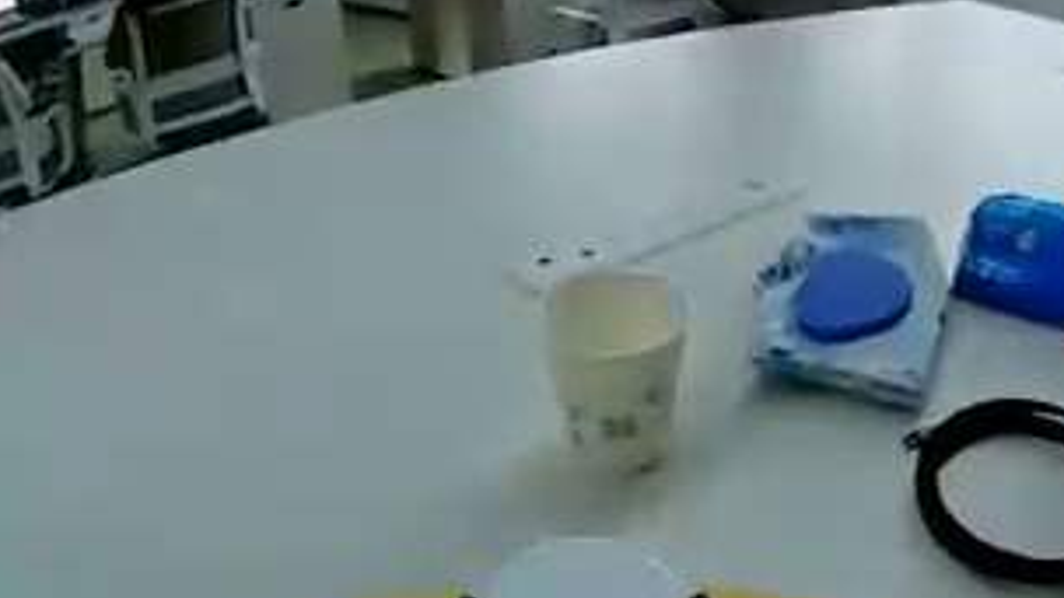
> Need depth of the paper cup from the camera.
A: 70 centimeters B: 37 centimeters C: 19 centimeters D: 10 centimeters
B
> Length of the paper cup (longest side)?
A: 10 centimeters B: 6 centimeters
A
> Hey, how wide's the paper cup?
A: 10 centimeters B: 6 centimeters
B
> Camera distance of the blue tissue pack at (1044, 260)?
A: 32 centimeters B: 46 centimeters C: 15 centimeters D: 22 centimeters
B
